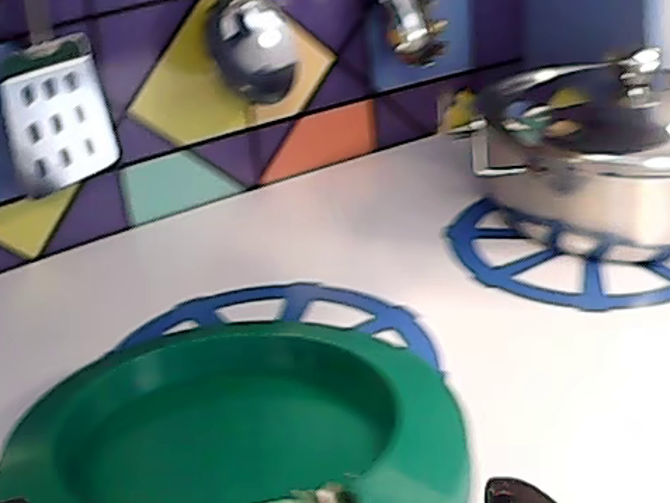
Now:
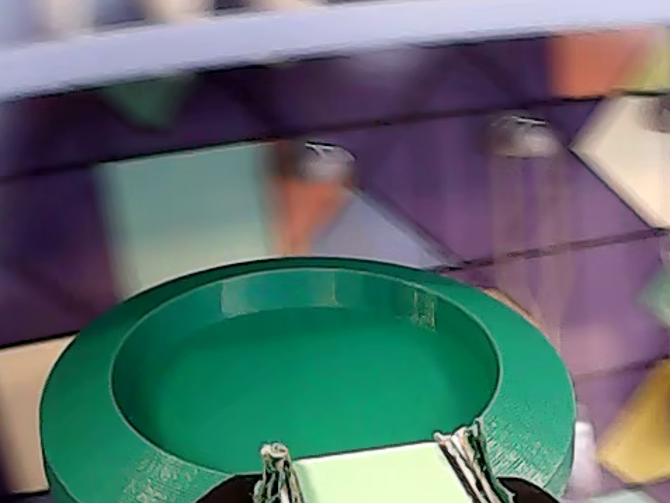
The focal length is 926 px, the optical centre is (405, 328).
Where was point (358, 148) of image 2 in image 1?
out of view
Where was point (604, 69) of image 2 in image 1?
out of view
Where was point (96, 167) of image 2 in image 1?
out of view
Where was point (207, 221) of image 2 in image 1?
out of view
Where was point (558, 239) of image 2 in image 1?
out of view
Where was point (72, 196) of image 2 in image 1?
out of view
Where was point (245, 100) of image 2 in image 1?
out of view
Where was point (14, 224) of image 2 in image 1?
out of view
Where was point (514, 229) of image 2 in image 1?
out of view
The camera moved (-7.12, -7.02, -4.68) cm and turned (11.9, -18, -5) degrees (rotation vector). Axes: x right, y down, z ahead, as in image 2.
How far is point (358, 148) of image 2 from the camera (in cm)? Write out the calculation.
Match in image 1: out of view, so can't triangulate
Estimated depth ≈ 34.3 cm
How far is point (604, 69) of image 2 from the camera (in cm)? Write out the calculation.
Match in image 1: out of view, so can't triangulate
Estimated depth ≈ 35.8 cm
